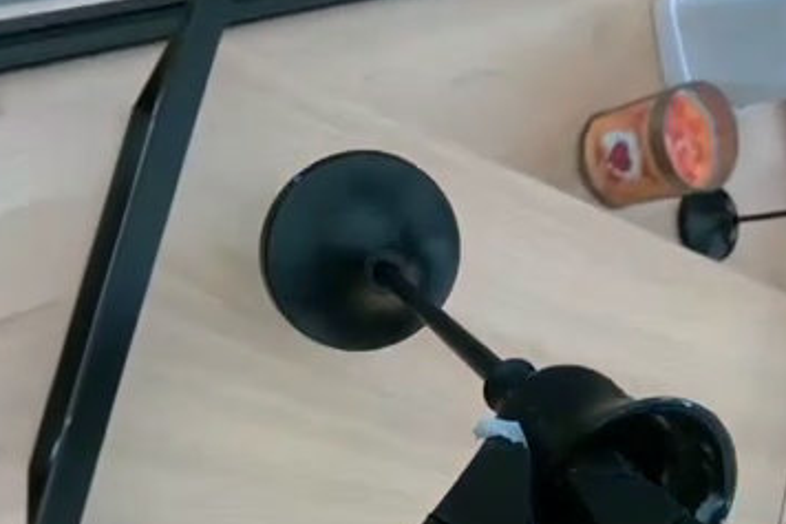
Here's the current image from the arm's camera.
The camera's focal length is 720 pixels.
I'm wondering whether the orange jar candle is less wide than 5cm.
No
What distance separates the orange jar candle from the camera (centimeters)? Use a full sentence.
Relative to the camera, the orange jar candle sits at a depth of 48.0cm.
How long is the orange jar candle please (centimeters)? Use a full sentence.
Lengthwise, the orange jar candle comes in at around 11.1cm.
